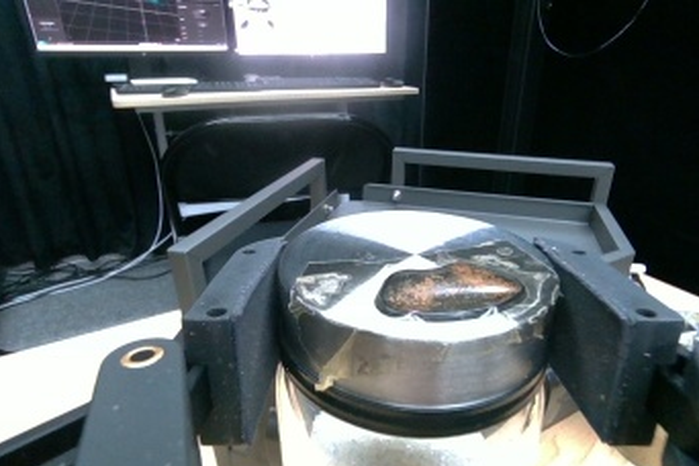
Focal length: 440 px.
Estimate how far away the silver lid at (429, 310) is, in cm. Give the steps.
Real span ≈ 4.7 cm
Endpoints: (289, 310), (548, 310)
Span in the image = 548 − 289 = 259 px
Distance = focal length × real span / span in the image = 440 × 4.7 / 259 = 8.0 cm
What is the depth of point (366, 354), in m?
0.075
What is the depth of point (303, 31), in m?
1.885
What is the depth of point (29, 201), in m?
1.822
